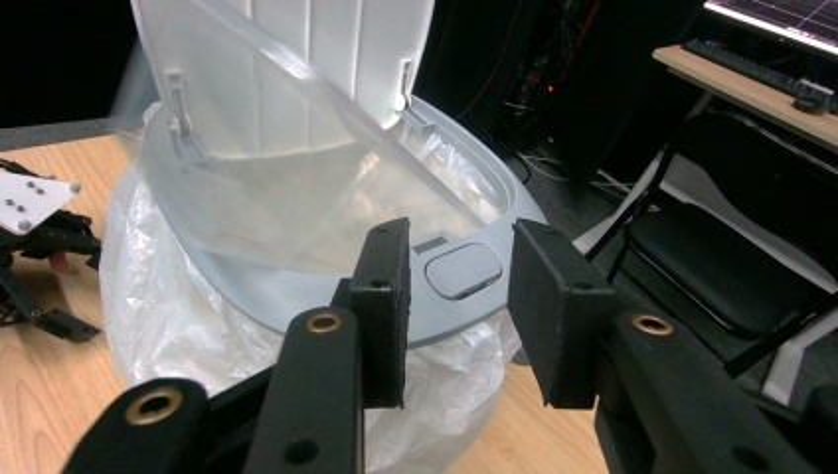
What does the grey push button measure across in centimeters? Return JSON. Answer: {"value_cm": 2.1}
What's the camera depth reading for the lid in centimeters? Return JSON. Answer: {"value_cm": 23.8}
